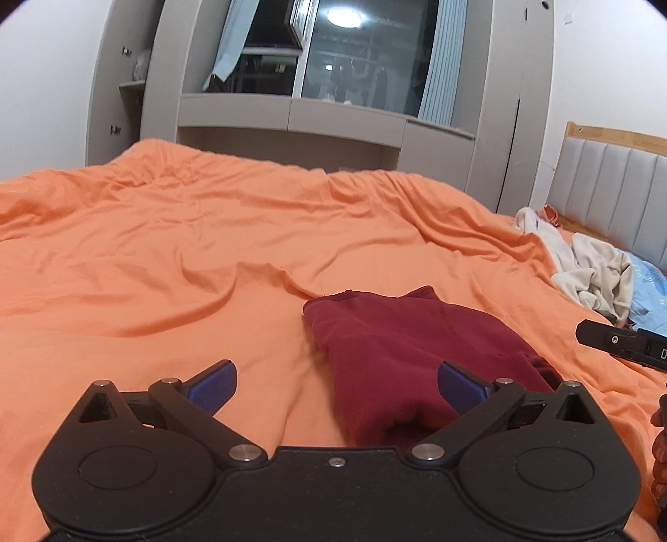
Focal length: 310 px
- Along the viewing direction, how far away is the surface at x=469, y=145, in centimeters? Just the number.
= 166.7
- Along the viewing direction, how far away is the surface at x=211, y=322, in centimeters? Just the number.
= 36.3
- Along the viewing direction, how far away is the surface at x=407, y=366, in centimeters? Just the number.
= 22.0
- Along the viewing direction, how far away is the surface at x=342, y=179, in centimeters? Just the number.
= 91.8
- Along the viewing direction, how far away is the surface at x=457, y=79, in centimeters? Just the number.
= 182.6
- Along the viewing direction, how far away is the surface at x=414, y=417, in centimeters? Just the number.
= 17.1
